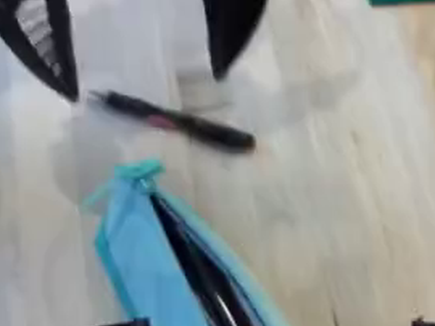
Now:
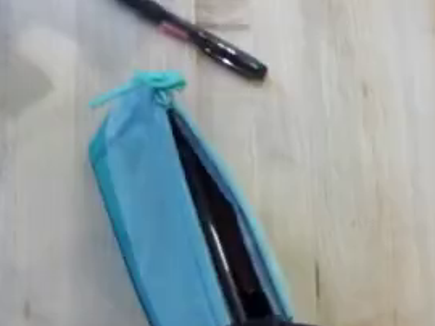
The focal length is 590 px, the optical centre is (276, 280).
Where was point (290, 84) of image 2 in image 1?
[280, 147]
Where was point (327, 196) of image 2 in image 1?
[334, 244]
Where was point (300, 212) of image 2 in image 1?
[308, 265]
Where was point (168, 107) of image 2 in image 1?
[150, 192]
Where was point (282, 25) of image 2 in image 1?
[263, 93]
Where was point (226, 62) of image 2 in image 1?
[214, 140]
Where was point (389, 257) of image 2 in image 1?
[407, 293]
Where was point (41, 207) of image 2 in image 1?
[59, 306]
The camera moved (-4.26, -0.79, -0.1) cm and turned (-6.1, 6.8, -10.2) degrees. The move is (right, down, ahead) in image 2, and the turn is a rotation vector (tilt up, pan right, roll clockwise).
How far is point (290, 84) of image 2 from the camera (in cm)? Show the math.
In image 1: (280, 147)
Lens distortion: small
Without the rotation = (280, 147) rotated by (6.1, -6.8, 10.2) degrees = (239, 75)
Shift in x = 239 - 290 = -51 px
Pixels from centre = 239 - 276 = -37 px
Depth = (focal length × move right - pixels from centre × move ahead) / shift = (590 × (-4.26) - (-37) × (-0.1)) / (-51) = (-2513.4 - 3.7) / (-51) = -2517.1 / (-51) = 49.4 cm
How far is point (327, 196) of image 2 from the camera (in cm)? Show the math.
In image 1: (334, 244)
Lens distortion: small
Without the rotation = (334, 244) rotated by (6.1, -6.8, 10.2) degrees = (275, 186)
Shift in x = 275 - 327 = -52 px
Pixels from centre = 275 - 276 = -1 px
Depth = (focal length × move right - pixels from centre × move ahead) / shift = (590 × (-4.26) - (-1) × (-0.1)) / (-52) = (-2513.4 - 0.1) / (-52) = -2513.5 / (-52) = 48.3 cm
